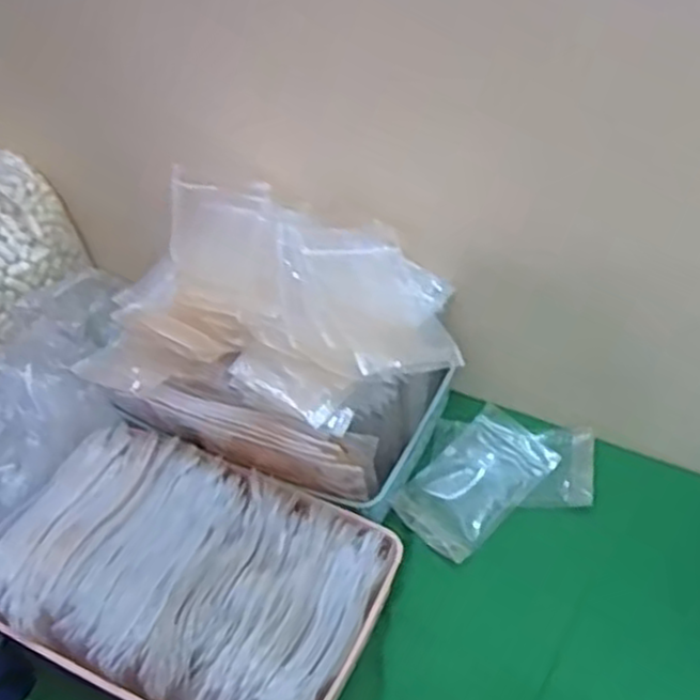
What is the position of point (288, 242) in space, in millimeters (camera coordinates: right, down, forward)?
(-54, -92, 752)

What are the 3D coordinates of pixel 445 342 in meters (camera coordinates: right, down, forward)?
(0.083, -0.003, 0.708)

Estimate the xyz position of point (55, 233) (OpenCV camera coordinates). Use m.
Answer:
(-0.336, -0.127, 0.977)

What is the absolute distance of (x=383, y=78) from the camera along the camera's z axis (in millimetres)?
751

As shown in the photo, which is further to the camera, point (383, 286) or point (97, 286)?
point (97, 286)

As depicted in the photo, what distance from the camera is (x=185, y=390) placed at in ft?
2.383

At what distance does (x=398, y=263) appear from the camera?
30.54 inches

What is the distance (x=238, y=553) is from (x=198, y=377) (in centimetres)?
15.7

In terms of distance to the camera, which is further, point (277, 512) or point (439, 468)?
point (439, 468)

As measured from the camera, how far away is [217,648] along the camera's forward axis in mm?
649

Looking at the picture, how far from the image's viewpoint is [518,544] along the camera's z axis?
77.1 cm

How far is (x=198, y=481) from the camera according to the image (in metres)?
0.742

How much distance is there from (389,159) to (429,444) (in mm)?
289

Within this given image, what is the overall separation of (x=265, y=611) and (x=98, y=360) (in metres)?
0.267

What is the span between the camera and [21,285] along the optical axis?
3.124 ft

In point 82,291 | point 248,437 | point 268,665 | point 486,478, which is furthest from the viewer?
point 82,291

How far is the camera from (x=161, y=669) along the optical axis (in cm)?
63.1

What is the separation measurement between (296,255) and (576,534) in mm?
372

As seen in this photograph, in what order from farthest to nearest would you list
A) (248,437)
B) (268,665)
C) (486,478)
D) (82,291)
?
(82,291) > (486,478) > (248,437) > (268,665)

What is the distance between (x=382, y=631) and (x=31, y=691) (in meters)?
0.315

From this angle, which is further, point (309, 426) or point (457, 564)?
point (457, 564)

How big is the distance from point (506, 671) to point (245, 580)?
0.245 meters

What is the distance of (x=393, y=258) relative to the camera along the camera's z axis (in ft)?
2.550
